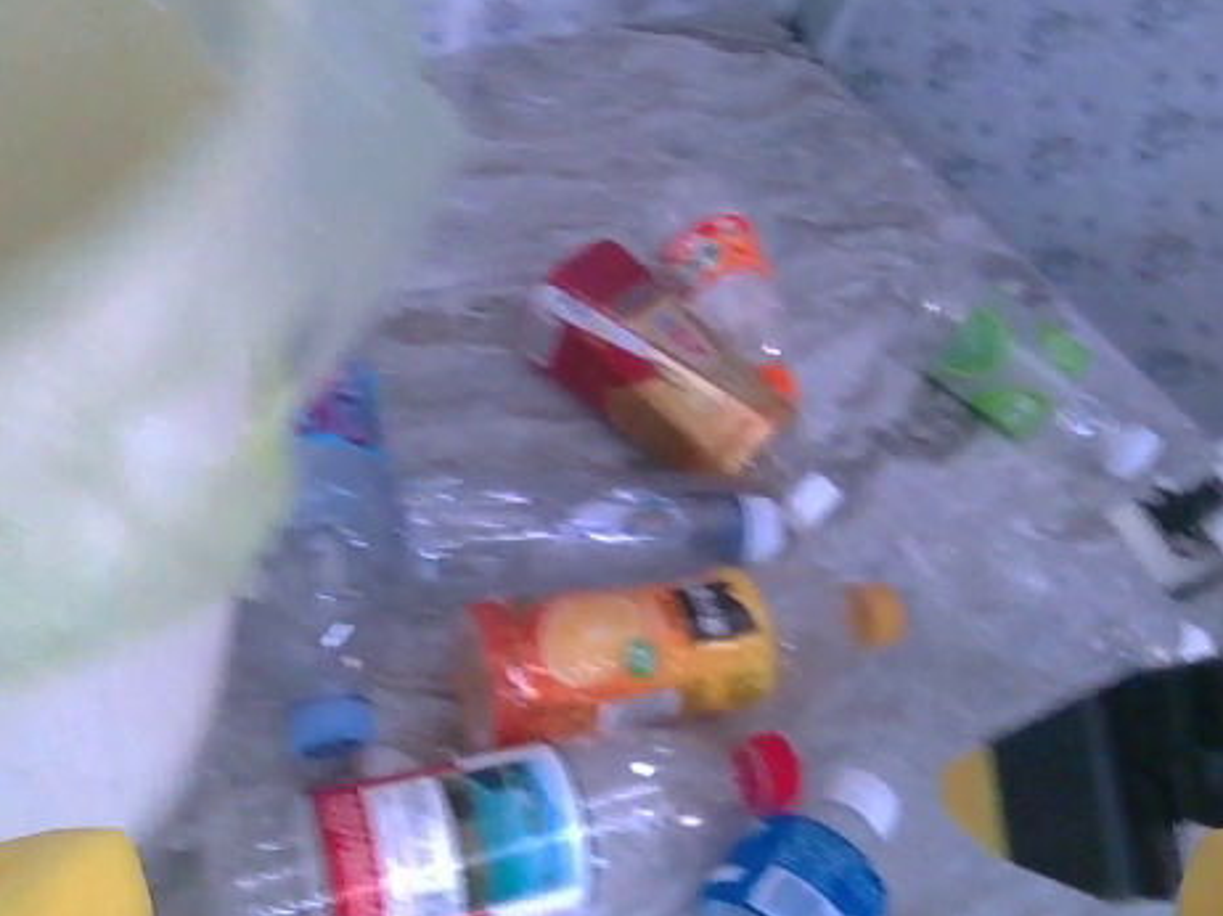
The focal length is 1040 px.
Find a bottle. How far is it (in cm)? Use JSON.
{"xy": [559, 668], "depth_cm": 40.2}
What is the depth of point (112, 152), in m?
0.286
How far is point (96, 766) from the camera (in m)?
0.255
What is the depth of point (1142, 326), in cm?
79.3
